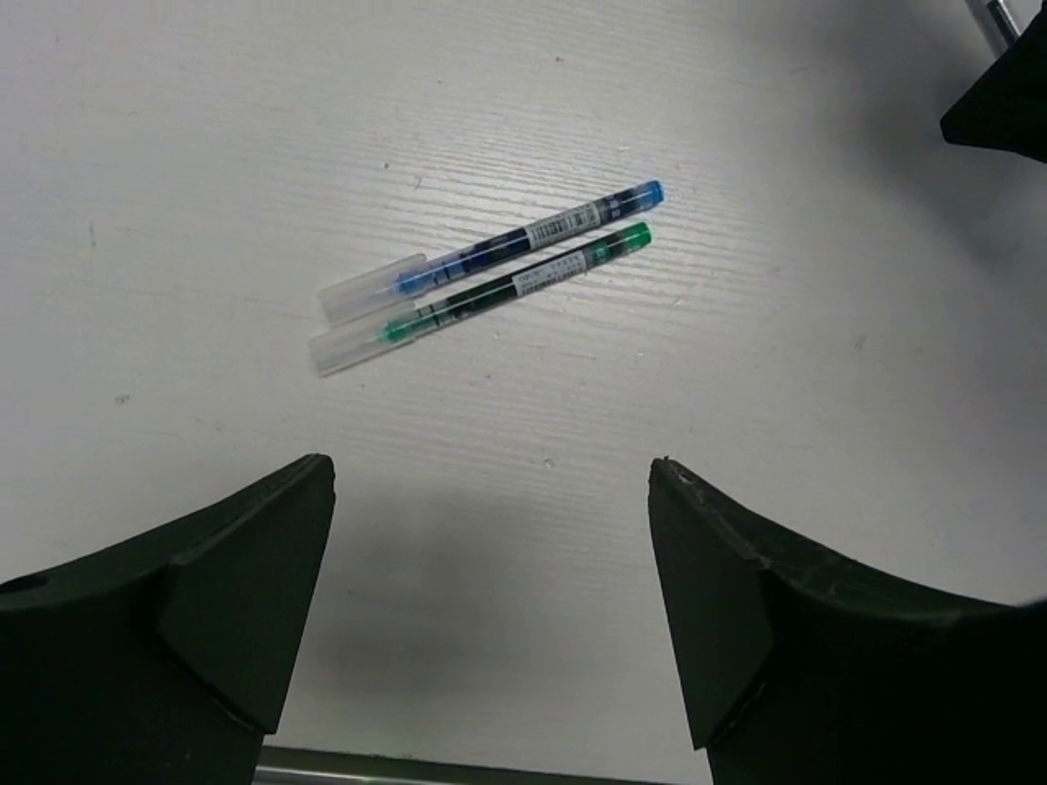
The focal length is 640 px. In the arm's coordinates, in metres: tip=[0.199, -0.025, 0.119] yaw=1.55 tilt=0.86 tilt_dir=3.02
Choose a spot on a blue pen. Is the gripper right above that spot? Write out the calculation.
Blue pen: at (401, 282)
Spot straight below the gripper: (467, 431)
Gap right in the image ≈ -0.026 m
Gap up in the image ≈ 0.059 m
Image right, in the arm's axes = (cos(yaw), sin(yaw)) = (cos(1.55), sin(1.55)) = (0.021, 1.000)
Image up, in the arm's axes = (-sin(yaw), cos(yaw)) = (-1.000, 0.021)
Move = gap right · image right + gap up · image up = -0.026 · (0.021, 1.000) + 0.059 · (-1.000, 0.021) = (-0.060, -0.025) m
Goal = tip + move = (0.199, -0.025) + (-0.060, -0.025) = (0.139, -0.050) m
Distance to move = √((-0.060)² + (-0.025)²) = 0.065 m
Lined up (within 0.02 m)? 0.065 ≥ 0.02, so no
